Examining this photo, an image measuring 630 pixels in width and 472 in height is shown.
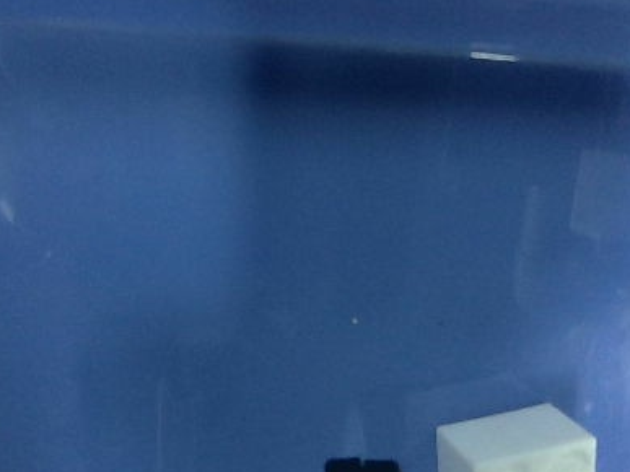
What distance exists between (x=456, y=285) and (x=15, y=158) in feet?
0.335

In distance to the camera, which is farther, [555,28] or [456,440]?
[456,440]

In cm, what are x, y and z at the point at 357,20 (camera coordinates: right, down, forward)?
(0.8, -4.2, 14.9)

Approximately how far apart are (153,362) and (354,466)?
4.8 cm

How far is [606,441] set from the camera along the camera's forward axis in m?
0.205

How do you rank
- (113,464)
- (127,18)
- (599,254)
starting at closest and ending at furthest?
1. (127,18)
2. (113,464)
3. (599,254)

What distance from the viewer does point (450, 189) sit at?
0.175 meters

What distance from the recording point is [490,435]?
18.1 cm

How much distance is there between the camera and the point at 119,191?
0.502 feet

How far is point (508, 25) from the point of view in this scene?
154 millimetres

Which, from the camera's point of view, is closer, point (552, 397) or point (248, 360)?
point (248, 360)

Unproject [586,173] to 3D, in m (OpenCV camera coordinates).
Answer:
(0.066, -0.015, 0.185)

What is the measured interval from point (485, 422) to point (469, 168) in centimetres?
6.3

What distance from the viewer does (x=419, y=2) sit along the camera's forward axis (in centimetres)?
13.9

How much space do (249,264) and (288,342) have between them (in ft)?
0.069

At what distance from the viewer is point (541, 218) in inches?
7.24

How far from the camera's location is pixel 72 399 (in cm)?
15.9

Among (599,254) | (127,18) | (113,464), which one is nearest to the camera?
(127,18)

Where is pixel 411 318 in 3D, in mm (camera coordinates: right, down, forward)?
(23, 19, 179)

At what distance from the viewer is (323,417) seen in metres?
0.178

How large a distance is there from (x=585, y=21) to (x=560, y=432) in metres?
0.094

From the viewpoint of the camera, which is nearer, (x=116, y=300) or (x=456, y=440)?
(x=116, y=300)

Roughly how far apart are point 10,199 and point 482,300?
0.359 feet
